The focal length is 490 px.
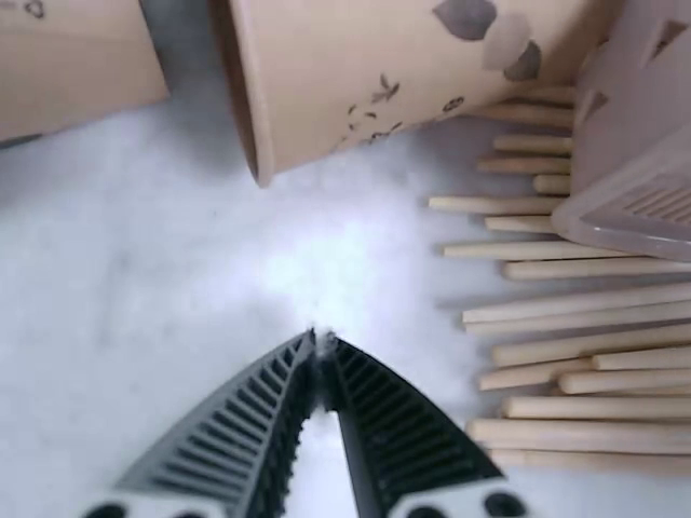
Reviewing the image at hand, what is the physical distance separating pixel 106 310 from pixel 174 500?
0.08 meters

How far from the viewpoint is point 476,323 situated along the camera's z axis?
140 mm

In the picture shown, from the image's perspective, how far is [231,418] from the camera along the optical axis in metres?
0.10

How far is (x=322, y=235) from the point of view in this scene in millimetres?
146

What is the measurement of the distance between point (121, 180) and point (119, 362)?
0.175ft

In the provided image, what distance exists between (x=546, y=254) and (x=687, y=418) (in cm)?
5.7

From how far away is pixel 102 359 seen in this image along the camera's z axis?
137 millimetres

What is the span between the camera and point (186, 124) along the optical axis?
151 millimetres

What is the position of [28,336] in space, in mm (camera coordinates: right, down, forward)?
(-89, 22, 137)

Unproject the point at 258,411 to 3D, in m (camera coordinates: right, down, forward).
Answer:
(-0.018, 0.031, 0.100)

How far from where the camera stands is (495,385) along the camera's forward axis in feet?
0.45

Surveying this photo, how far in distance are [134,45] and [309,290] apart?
0.08m

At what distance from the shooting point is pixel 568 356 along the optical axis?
0.14 meters

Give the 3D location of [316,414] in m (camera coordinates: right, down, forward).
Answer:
(-0.007, 0.041, 0.130)

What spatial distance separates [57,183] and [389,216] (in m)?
0.10

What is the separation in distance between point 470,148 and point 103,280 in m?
0.12

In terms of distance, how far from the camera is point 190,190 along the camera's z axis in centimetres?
14.7

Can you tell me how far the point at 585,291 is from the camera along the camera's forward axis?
14.5cm
